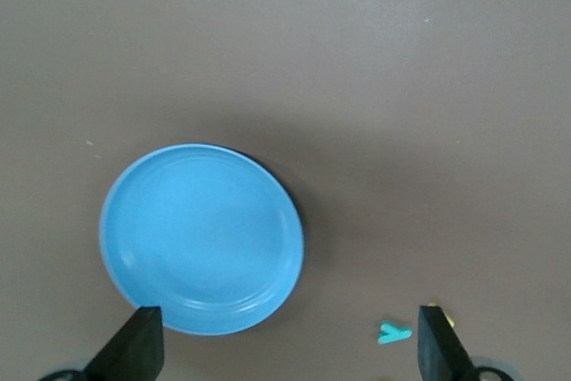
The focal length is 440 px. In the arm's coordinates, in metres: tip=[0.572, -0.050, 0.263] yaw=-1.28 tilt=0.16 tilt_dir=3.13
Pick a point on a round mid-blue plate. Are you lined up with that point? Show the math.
Round mid-blue plate: pixel (200, 230)
Spot straight below the gripper: (321, 149)
Error right in the image ~ -0.123 m
Error up in the image ~ -0.079 m
Image right, in the arm's axes = (cos(yaw), sin(yaw)) = (cos(-1.28), sin(-1.28)) = (0.287, -0.958)
Image up, in the arm's axes = (-sin(yaw), cos(yaw)) = (0.958, 0.287)
Move = error right * image right + error up * image up = -0.123 * (0.287, -0.958) + (-0.079) * (0.958, 0.287) = (-0.111, 0.095) m
Goal = tip + move = (0.572, -0.050) + (-0.111, 0.095) = (0.461, 0.045) m
Distance to move = sqrt((-0.111)**2 + 0.095**2) = 0.146 m
Lined up (within 0.02 m)? 0.146 >= 0.02, so no
